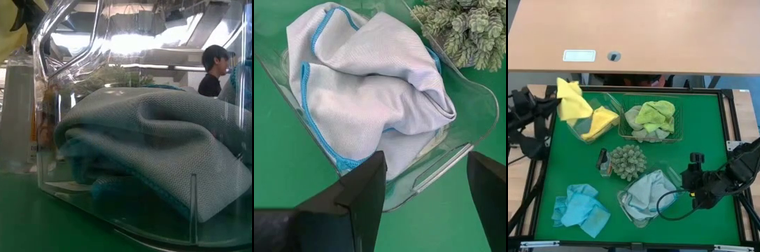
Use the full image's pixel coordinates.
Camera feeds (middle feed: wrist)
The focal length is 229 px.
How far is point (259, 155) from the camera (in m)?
0.281
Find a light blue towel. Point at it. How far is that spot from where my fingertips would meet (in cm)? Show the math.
Where the fingertips would meet: at (428, 165), depth ≈ 10.9 cm
Light blue towel: at (371, 83), depth ≈ 26.0 cm
Forward = object depth - fingertip depth = 26.0 - 10.9 = 15.1 cm
Right of the fingertips ≈ -5.0 cm
Down from the fingertips ≈ -6.8 cm
Straight-line distance = √(forward² + right² + down²) = √(15.1² + (-5.0)² + (-6.8)²) = 17.3 cm
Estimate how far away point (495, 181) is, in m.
0.079
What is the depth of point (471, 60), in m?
0.271
